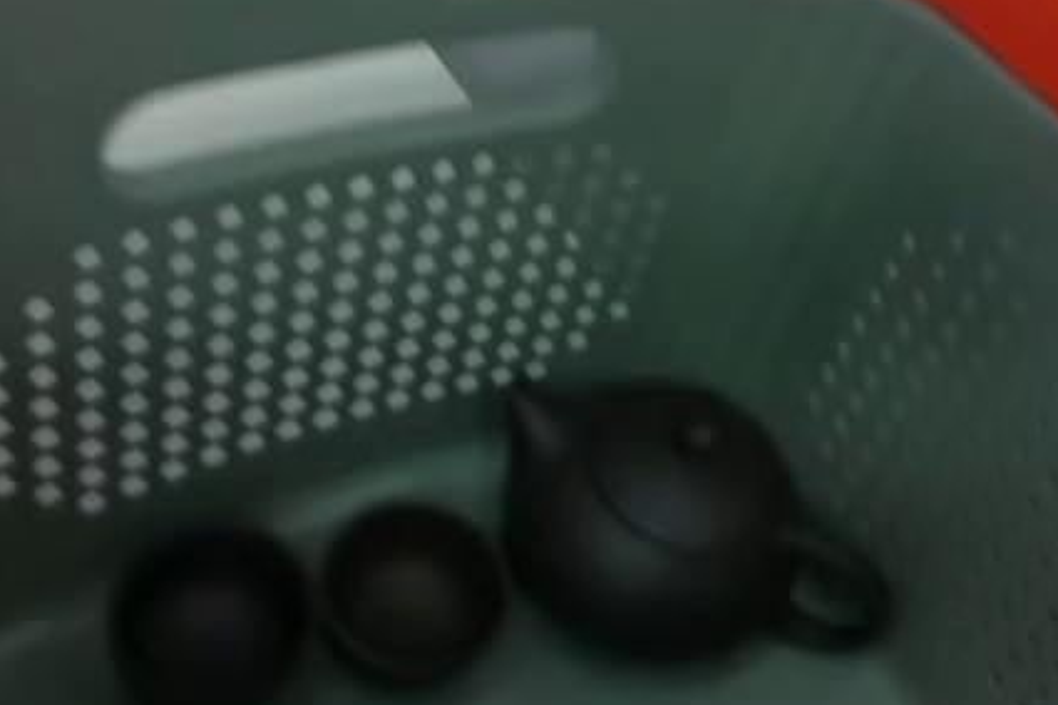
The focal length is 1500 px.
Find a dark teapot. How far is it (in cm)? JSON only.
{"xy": [664, 542], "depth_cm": 37.5}
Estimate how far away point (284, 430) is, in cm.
38.3
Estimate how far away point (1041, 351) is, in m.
0.34
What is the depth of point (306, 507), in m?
0.41
